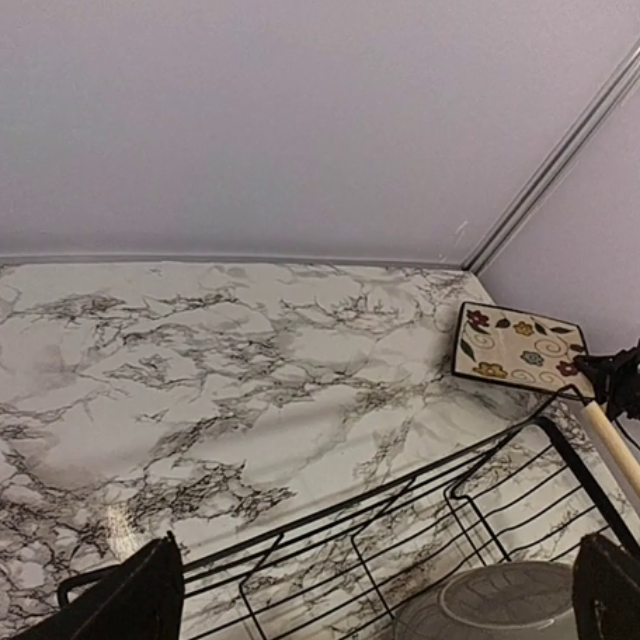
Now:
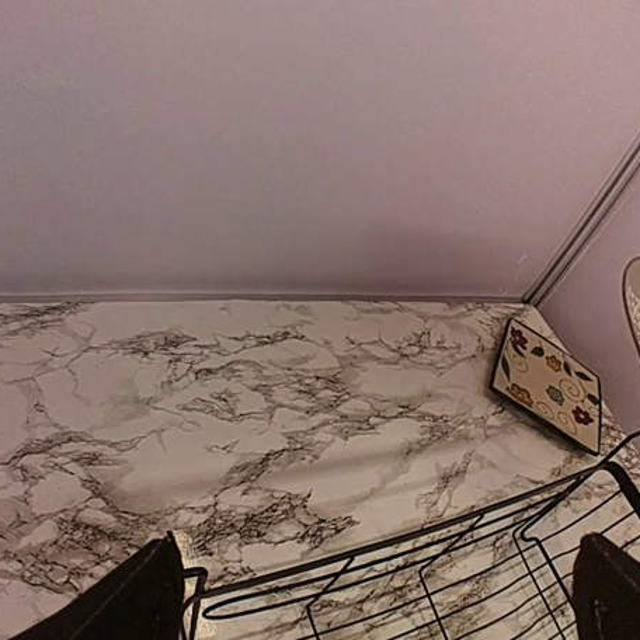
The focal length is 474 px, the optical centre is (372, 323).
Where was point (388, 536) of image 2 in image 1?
[323, 507]
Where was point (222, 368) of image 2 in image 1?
[151, 332]
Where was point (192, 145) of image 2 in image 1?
[125, 96]
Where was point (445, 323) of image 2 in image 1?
[383, 288]
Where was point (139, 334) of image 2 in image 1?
[65, 298]
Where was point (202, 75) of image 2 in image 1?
[139, 21]
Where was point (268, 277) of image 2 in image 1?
[201, 237]
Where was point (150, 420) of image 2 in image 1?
[77, 389]
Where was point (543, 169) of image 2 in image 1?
[489, 134]
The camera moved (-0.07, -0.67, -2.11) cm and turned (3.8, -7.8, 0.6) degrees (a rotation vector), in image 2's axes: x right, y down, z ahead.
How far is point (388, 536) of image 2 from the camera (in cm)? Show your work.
Match in image 1: (323, 507)
Lens distortion: too large to triangulate
Depth ~ 45.0 cm
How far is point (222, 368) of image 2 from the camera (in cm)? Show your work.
Match in image 1: (151, 332)
Lens distortion: too large to triangulate
Depth ~ 52.1 cm
